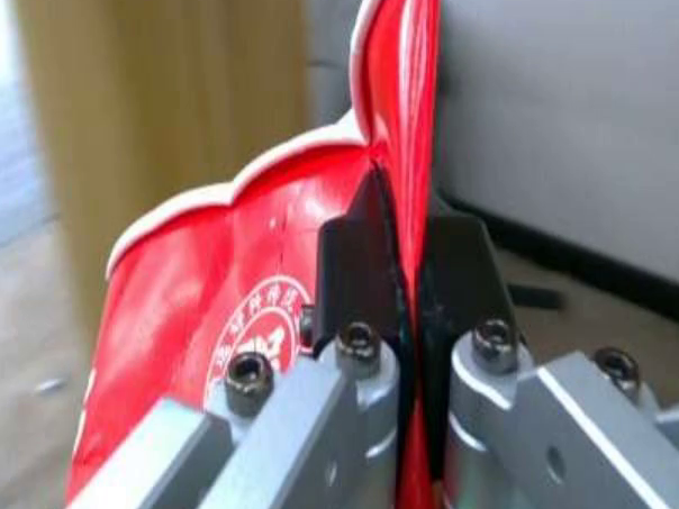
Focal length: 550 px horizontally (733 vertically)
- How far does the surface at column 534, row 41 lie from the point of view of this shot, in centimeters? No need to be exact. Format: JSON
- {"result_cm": 86}
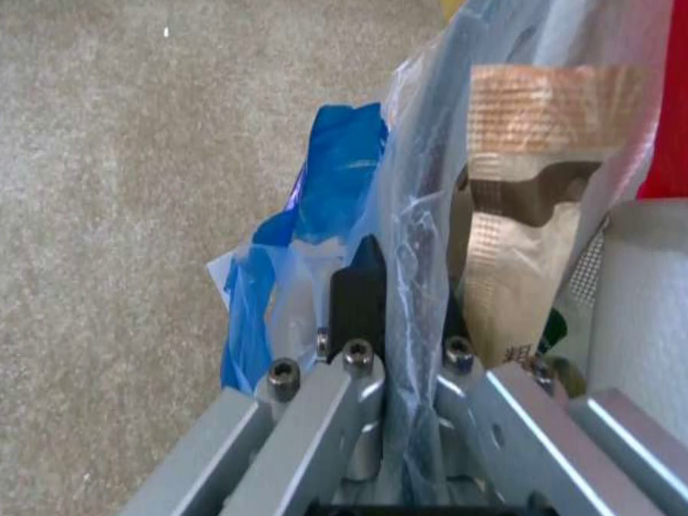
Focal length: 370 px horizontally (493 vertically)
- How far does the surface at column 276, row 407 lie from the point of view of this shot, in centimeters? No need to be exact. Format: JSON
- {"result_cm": 9}
